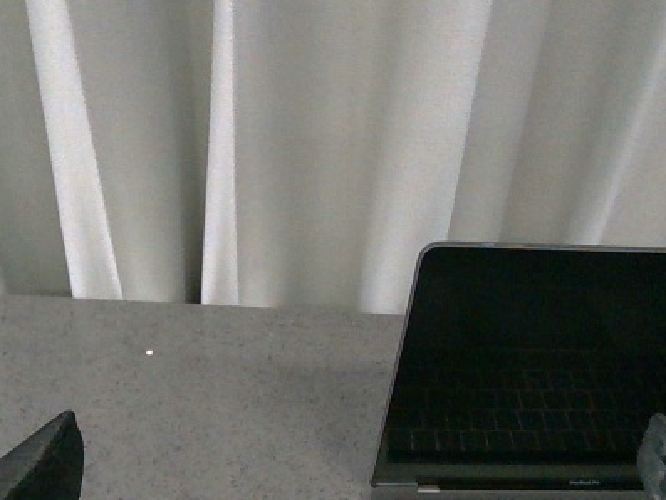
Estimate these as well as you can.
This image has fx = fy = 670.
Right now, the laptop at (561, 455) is 38 centimetres from the gripper tips.
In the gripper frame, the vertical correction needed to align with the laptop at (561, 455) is 24 centimetres down.
